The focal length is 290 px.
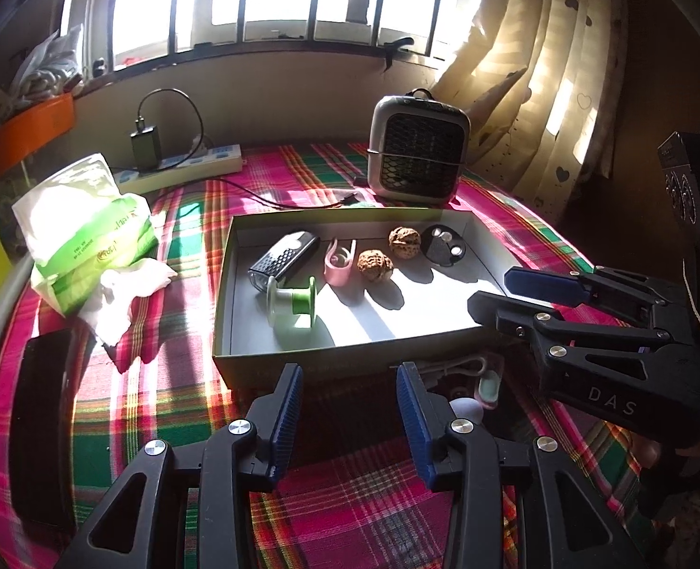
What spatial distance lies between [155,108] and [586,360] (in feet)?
2.200

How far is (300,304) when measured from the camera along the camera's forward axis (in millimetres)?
183

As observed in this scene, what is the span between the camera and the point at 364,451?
0.463ft

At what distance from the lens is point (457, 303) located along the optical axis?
0.229m

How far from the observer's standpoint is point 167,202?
0.322m

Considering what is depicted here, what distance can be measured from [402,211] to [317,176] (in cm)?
18.0

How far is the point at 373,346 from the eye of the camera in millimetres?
152

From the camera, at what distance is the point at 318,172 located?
40.9cm

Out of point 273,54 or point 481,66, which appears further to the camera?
point 481,66

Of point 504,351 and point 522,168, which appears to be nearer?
point 504,351

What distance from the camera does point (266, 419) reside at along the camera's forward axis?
79 mm

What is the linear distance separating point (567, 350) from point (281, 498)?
0.147 meters

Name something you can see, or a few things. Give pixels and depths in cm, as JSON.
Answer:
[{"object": "shallow box", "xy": [350, 348], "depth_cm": 14.9}]

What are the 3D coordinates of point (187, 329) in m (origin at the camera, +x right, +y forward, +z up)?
(-0.117, 0.185, -0.032)

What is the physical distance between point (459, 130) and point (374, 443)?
322mm

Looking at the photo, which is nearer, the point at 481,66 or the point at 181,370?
the point at 181,370

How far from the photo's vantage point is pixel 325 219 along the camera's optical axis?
0.843 ft

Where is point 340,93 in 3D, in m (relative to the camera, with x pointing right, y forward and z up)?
(-0.020, 0.516, 0.401)
